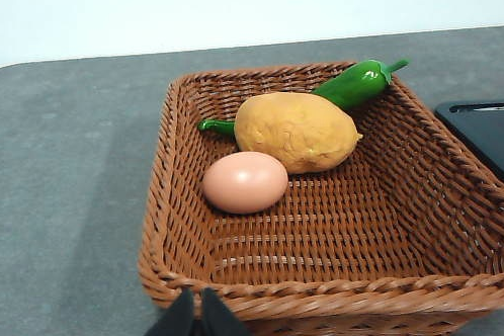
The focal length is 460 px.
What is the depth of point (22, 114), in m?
0.530
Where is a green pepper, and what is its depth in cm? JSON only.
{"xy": [357, 81], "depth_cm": 37.3}
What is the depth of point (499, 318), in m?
0.253
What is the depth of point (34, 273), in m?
0.305
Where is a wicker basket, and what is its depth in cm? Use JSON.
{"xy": [170, 252], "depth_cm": 23.6}
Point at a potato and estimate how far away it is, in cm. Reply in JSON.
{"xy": [296, 130], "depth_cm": 32.9}
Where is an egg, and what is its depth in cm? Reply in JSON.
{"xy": [246, 180], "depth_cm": 30.5}
